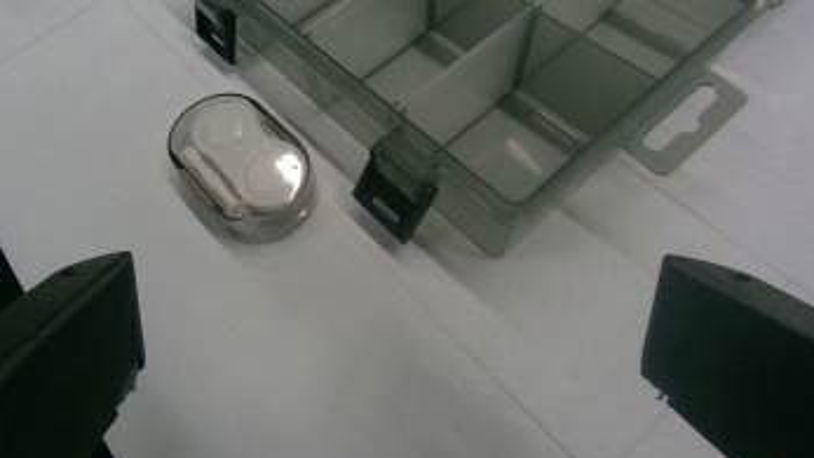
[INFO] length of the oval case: 6.6 cm.
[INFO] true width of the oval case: 3.9 cm.
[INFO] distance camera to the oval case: 18.6 cm.
